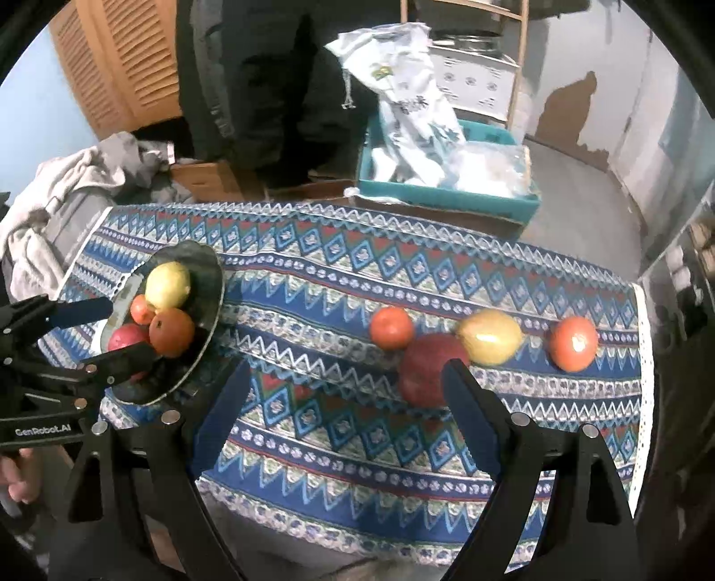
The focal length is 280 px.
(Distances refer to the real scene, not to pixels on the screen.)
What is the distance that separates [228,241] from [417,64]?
0.499 meters

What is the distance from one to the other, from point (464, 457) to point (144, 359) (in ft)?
0.966

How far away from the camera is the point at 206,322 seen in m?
0.325

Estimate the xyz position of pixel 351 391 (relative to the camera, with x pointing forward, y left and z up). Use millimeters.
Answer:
(277, -6, -108)

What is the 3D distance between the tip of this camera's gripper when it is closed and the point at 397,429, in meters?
0.173

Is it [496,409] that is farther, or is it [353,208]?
[353,208]

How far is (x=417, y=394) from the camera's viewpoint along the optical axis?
0.228 metres

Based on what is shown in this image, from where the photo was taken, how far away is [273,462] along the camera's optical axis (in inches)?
9.15

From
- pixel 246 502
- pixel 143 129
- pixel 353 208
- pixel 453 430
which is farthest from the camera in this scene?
pixel 143 129

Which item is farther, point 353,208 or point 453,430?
point 353,208

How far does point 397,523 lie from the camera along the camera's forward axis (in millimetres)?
188

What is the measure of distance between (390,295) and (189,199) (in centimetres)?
92.8

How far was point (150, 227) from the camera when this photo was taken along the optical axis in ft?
1.416

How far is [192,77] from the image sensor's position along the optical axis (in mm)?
420

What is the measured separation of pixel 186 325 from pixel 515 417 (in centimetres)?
33.1

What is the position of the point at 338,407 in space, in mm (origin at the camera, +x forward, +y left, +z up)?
(268, 8, -123)

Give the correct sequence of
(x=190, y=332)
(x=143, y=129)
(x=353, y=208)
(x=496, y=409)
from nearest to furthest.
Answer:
1. (x=496, y=409)
2. (x=190, y=332)
3. (x=353, y=208)
4. (x=143, y=129)

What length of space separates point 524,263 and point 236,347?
37.9cm

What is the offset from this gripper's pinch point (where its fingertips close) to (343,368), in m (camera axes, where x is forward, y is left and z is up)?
(0.160, 0.003, -0.048)

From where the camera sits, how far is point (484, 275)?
32.2cm

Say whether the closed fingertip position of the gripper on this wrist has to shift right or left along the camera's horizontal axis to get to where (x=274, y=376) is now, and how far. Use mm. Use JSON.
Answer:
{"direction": "left", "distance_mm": 77}

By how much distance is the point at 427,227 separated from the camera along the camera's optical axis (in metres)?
0.351

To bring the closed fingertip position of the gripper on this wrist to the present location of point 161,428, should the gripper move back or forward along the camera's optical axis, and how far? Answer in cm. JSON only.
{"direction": "back", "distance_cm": 6.6}

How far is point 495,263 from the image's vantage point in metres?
0.322

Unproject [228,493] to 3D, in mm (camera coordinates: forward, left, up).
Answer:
(204, 119, -207)

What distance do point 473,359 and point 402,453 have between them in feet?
0.392

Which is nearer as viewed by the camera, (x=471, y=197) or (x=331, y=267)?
(x=331, y=267)
